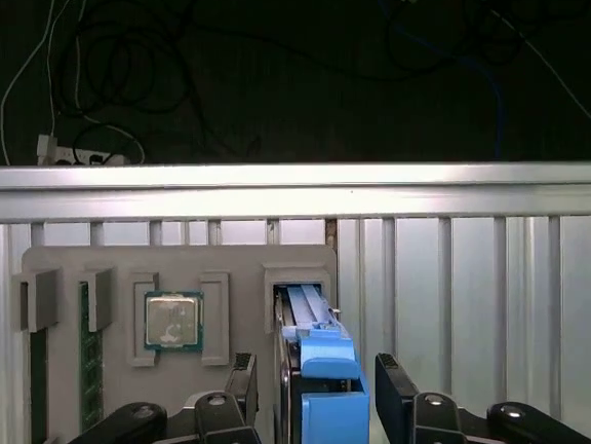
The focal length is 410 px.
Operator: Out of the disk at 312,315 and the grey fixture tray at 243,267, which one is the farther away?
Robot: The grey fixture tray is further.
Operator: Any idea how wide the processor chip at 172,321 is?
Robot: It measures about 4 cm.
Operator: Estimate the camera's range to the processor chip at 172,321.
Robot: 26 cm, roughly.
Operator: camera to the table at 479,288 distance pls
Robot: About 28 cm from the camera.
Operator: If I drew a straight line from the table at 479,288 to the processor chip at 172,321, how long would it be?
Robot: I get 21 cm.
